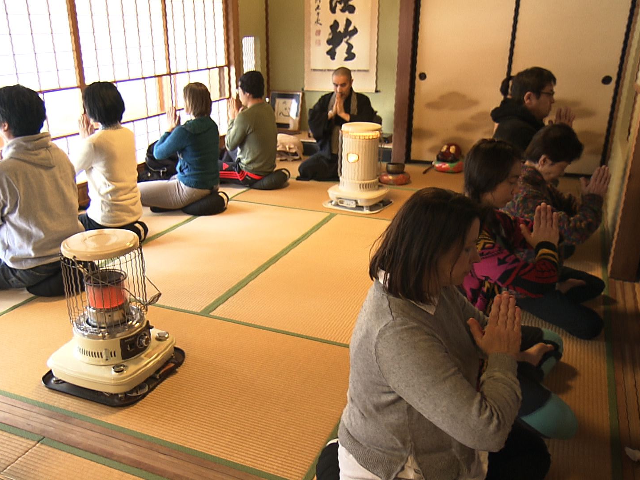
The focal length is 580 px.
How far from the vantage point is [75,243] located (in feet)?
6.75

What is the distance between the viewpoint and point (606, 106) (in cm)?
552

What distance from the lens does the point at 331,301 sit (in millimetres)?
3024

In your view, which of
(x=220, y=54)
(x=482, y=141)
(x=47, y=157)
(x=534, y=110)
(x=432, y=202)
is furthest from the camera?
(x=220, y=54)

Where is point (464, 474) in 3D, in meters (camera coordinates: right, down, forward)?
(0.34, 0.55, 1.38)

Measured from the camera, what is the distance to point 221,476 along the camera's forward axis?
182 cm

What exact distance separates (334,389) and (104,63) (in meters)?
3.77

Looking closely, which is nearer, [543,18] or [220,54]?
[543,18]

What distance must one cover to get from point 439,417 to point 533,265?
4.16ft

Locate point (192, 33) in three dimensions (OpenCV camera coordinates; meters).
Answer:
(-1.34, -2.17, 5.97)

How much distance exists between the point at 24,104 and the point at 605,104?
499 centimetres

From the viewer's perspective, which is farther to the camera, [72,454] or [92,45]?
[92,45]

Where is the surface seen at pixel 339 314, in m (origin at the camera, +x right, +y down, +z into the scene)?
(0.10, 0.37, 2.88)

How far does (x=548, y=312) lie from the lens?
281 cm

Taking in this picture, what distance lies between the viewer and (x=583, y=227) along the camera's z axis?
2.89 metres

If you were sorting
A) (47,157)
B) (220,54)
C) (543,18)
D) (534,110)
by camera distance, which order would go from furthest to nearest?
(220,54) → (543,18) → (534,110) → (47,157)

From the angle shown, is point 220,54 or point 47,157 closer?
point 47,157

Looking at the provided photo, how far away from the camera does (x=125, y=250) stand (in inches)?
81.5

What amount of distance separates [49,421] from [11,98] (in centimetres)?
154

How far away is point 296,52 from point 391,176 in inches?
113

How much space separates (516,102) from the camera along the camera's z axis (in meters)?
4.19

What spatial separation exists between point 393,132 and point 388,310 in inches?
202

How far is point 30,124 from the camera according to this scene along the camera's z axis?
2.74 metres
